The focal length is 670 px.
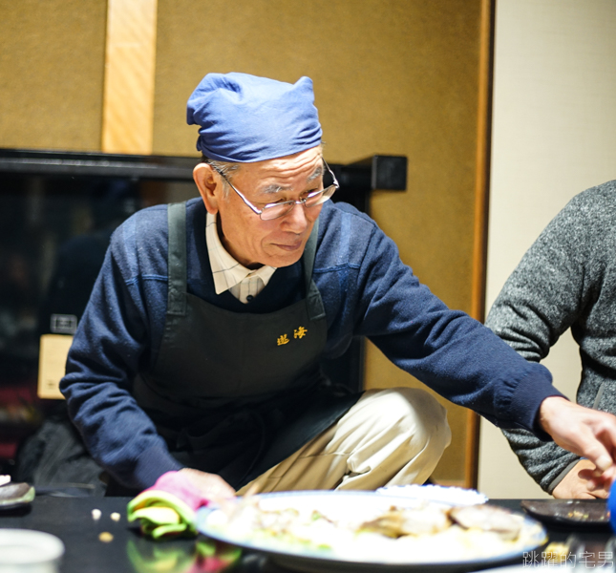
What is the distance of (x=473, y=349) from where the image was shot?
117 centimetres

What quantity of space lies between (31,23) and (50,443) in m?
1.32

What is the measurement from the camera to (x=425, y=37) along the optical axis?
229 cm

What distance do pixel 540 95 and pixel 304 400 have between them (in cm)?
117

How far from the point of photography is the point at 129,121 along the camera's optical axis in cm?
211

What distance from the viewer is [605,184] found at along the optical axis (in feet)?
4.71

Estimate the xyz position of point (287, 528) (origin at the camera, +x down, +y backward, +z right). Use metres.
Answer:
(0.24, -0.67, -0.02)

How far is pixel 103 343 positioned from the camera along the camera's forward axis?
1.21 metres

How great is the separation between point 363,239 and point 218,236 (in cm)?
30

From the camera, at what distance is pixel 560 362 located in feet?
6.53

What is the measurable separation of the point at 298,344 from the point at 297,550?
79cm

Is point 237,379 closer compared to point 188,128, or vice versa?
point 237,379

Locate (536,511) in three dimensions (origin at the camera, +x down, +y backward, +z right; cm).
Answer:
(27, -81, 28)

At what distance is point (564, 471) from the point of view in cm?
127

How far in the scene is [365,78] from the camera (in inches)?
89.4

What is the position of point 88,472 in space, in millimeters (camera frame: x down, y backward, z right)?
(519, -1863, -613)

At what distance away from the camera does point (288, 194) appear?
1.18 m

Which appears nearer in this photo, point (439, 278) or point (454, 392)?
point (454, 392)

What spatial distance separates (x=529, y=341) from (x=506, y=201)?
0.76 m

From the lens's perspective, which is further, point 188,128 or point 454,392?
point 188,128

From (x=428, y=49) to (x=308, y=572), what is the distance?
2.02 meters
